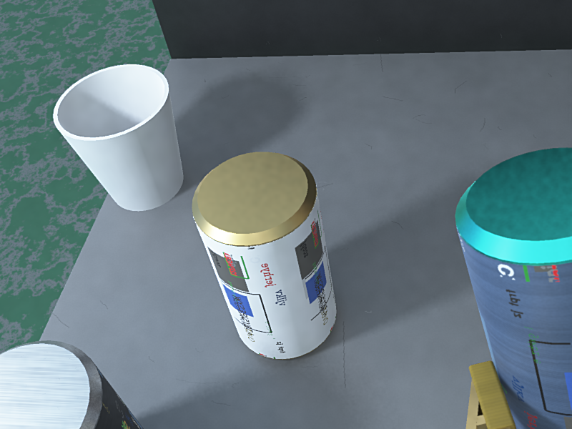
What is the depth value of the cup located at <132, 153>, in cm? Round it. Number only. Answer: 45
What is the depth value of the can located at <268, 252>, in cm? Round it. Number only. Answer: 32
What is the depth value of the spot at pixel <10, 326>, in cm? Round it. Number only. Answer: 136
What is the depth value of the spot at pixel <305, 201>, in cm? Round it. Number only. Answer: 32
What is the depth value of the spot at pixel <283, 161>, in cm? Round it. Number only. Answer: 35
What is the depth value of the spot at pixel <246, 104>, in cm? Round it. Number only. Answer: 58
